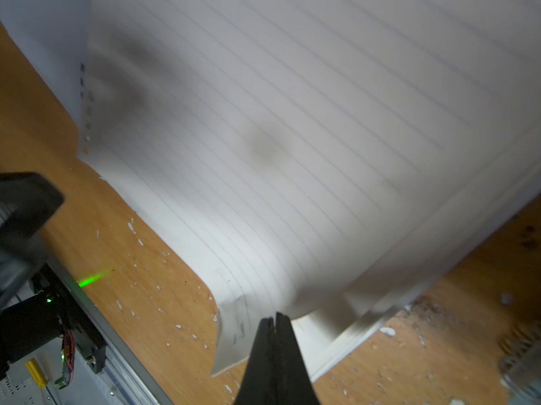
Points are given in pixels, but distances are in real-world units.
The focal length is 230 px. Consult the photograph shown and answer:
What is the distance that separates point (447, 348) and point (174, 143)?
0.154 m

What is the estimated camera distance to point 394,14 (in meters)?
0.071

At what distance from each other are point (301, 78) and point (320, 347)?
0.387 feet

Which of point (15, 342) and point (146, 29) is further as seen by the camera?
point (15, 342)

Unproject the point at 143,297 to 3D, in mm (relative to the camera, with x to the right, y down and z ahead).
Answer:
(-122, 85, 215)

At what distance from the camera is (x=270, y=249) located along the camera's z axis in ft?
0.383

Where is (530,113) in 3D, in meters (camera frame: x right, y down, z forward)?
(0.071, -0.023, 0.063)

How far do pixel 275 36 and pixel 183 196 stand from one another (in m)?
0.093

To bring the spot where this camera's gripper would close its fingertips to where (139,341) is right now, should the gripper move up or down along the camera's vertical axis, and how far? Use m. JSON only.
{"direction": "down", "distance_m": 0.091}

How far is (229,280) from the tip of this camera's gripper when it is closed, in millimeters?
51

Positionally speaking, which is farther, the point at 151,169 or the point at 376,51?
the point at 151,169

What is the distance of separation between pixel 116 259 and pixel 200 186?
0.534 ft

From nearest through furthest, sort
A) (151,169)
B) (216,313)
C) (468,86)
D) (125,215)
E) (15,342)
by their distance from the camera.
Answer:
(468,86) < (151,169) < (216,313) < (125,215) < (15,342)

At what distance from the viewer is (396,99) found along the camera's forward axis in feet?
0.249

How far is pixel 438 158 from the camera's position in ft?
0.246

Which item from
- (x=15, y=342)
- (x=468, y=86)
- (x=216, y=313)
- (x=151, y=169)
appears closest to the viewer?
(x=468, y=86)

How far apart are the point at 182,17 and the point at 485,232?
0.145 m

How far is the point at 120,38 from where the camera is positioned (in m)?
0.122

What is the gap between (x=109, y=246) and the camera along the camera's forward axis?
0.224m

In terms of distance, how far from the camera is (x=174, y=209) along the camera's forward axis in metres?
0.146

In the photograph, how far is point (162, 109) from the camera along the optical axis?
0.123 meters

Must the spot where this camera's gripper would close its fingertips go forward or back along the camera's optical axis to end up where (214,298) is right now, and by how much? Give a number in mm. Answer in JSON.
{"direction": "forward", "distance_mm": 58}

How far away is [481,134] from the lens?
0.069 meters

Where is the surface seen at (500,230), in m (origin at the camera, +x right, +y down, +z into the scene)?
(0.075, 0.009, 0.076)

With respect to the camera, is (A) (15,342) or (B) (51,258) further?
(B) (51,258)

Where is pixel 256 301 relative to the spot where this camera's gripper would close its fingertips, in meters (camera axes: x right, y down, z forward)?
(-0.007, 0.003, 0.035)

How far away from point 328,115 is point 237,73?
0.044 meters
